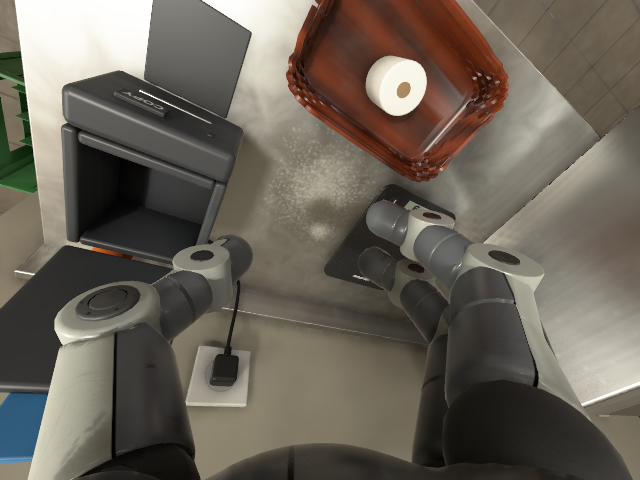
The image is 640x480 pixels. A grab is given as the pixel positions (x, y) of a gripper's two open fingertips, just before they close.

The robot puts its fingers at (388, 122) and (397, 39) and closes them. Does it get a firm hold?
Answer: Yes

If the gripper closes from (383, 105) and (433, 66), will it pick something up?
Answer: No

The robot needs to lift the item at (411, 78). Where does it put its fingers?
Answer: [[376, 117], [410, 46]]

